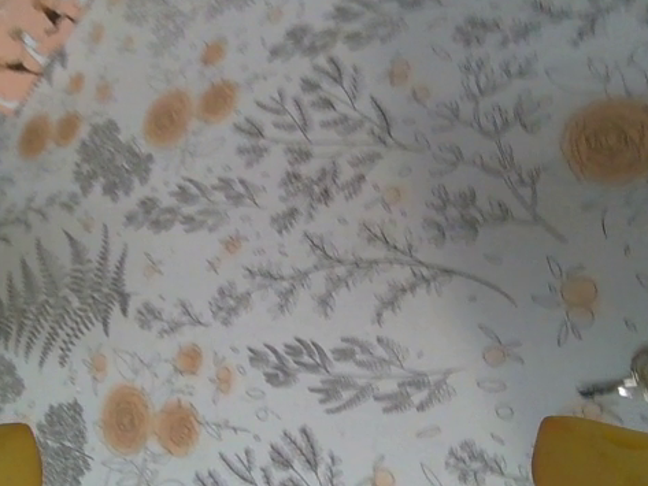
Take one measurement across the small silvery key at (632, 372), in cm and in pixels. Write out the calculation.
Physical span: about 1.6 cm
Endpoints: (630, 397), (634, 355)
Span in the image = sqrt((634 - 630)^2 + (397 - 355)^2) = 42 px
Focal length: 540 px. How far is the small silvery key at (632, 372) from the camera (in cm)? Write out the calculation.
Distance = focal length * physical span / span in the image = 540 * 1.6 / 42 = 20.6 cm
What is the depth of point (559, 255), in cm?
22.2
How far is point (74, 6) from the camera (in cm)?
43.5
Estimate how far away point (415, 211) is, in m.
0.258
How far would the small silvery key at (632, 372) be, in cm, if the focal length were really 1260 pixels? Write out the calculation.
Distance = focal length * physical span / span in the image = 1260 * 1.6 / 42 = 48.0 cm
